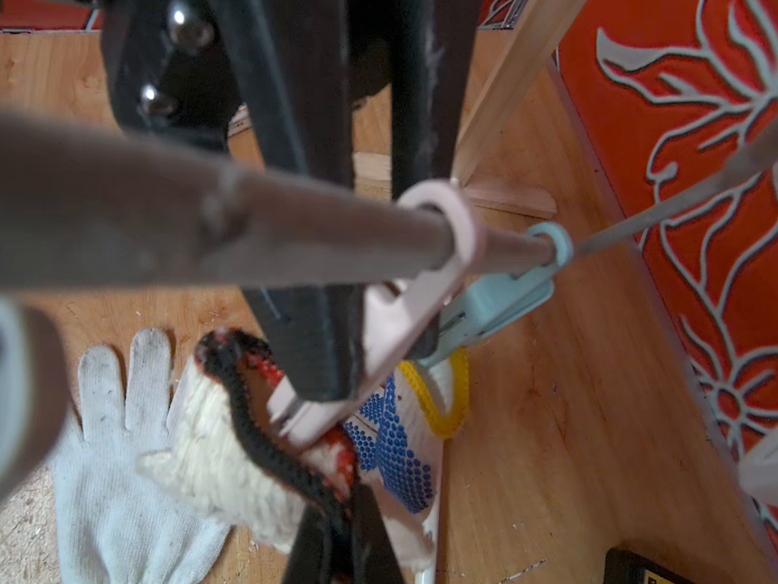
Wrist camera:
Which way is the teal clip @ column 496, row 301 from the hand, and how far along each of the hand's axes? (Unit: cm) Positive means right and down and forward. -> (5.0, -2.2, 5.4)
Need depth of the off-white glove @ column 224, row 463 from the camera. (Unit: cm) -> 8.9
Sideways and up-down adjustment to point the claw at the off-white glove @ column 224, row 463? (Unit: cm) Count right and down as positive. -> (-2.6, -1.4)
